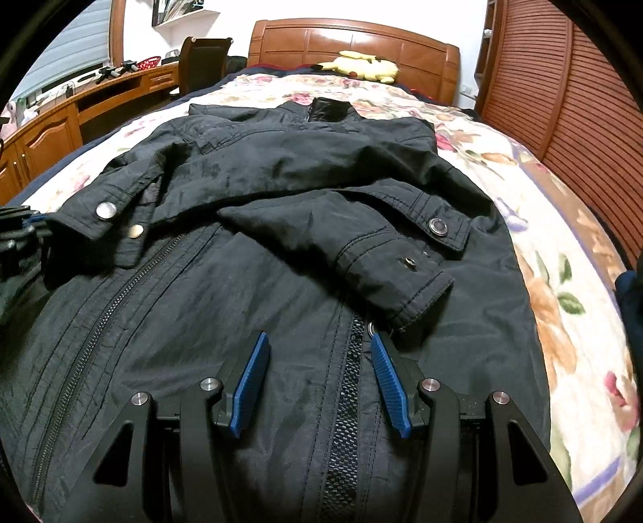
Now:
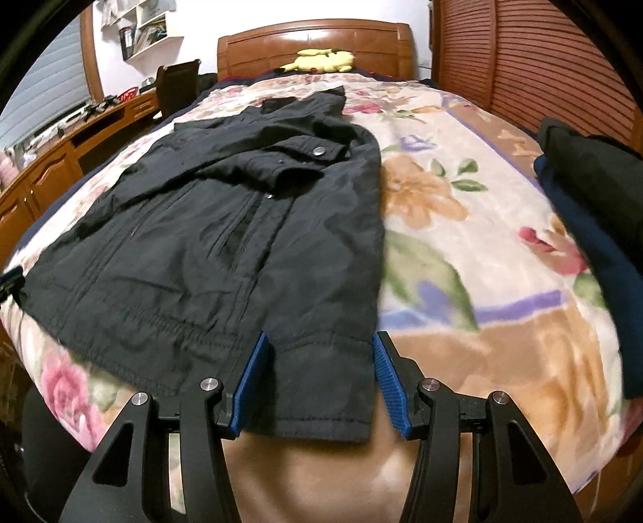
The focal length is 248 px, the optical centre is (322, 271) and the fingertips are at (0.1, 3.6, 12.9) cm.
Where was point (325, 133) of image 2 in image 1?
[443, 188]
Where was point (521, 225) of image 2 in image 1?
[608, 369]
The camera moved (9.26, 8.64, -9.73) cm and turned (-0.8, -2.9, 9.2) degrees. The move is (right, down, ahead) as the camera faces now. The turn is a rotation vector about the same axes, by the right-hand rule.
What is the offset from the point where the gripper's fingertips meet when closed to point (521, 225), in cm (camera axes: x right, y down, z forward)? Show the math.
In image 1: (608, 369)
Lens distortion: too large to triangulate
Depth by eye ≈ 16.4 cm
Right of the camera ≈ 17.6 cm
Down from the camera ≈ -4.1 cm
From the fingertips = (right, down, depth) - fingertips = (17.6, -4.1, 16.4) - (0.1, 3.6, 12.9) = (17.5, -7.7, 3.5) cm
Between the fingers? no
